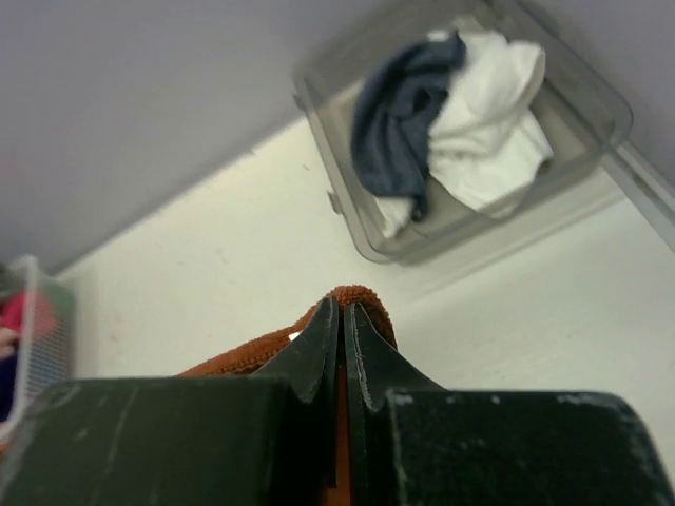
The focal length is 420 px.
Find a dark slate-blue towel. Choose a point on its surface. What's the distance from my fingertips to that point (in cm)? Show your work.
Where the fingertips would meet: pixel (342, 309), depth ≈ 14.9 cm
Dark slate-blue towel: pixel (399, 102), depth ≈ 56.4 cm
Forward = object depth − fingertip depth = 56.4 − 14.9 = 41.5 cm
Right of the fingertips ≈ 7.4 cm
Down from the fingertips ≈ -23.2 cm
Total distance = √(forward² + right² + down²) = √(41.5² + 7.4² + (-23.2)²) = 48.1 cm
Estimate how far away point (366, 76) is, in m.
0.70
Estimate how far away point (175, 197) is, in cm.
82.5
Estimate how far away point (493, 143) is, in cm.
50.9
